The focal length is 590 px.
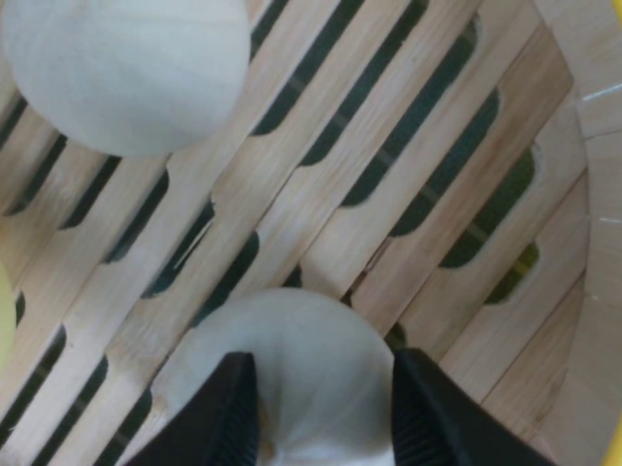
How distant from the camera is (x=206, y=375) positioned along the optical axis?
0.402ft

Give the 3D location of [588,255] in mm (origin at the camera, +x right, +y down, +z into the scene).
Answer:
(65, 5, 139)

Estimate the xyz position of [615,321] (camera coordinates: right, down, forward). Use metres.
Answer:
(0.063, 0.018, 0.124)

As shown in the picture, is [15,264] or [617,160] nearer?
[617,160]

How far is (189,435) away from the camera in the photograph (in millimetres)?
83

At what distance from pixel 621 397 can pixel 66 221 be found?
0.13 meters

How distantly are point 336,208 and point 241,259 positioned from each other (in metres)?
0.03

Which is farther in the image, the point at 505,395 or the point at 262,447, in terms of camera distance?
the point at 505,395

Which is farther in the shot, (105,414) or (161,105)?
(105,414)

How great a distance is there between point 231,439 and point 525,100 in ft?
0.33

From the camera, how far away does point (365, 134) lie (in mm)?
145

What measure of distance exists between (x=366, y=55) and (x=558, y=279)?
0.07 m

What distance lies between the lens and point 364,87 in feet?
0.48

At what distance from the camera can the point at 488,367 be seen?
0.15 metres

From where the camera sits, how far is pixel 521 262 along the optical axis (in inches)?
5.72

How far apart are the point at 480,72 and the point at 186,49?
70mm

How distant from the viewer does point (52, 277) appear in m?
0.15

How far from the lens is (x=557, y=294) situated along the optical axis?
0.466 ft

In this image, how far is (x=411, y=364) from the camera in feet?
0.35

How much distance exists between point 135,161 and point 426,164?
73 mm

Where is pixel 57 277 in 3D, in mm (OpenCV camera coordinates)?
(-67, 12, 154)
